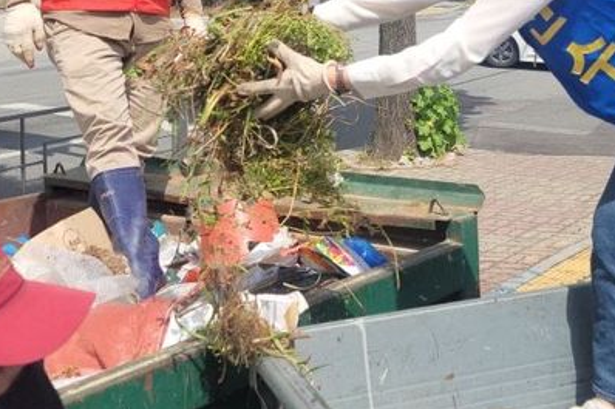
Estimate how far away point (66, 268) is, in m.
3.27
